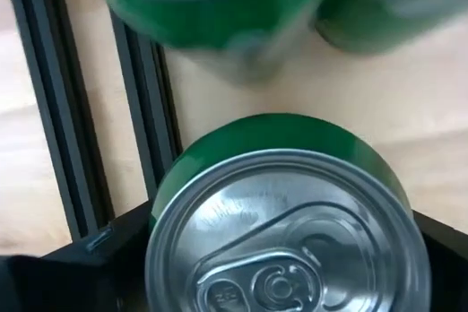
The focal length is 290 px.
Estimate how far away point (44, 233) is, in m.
0.207
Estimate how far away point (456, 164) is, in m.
0.169
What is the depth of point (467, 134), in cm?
16.6
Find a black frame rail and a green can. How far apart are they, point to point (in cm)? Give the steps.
Black frame rail: pixel (40, 8), depth ≈ 17.3 cm
Green can: pixel (285, 235), depth ≈ 6.7 cm
Difference across the image ≈ 16.6 cm
Depth difference = 17.3 − 6.7 = 10.6 cm
Total distance = √(difference across the image² + depth difference²) = √(16.6² + 10.6²) = 19.7 cm
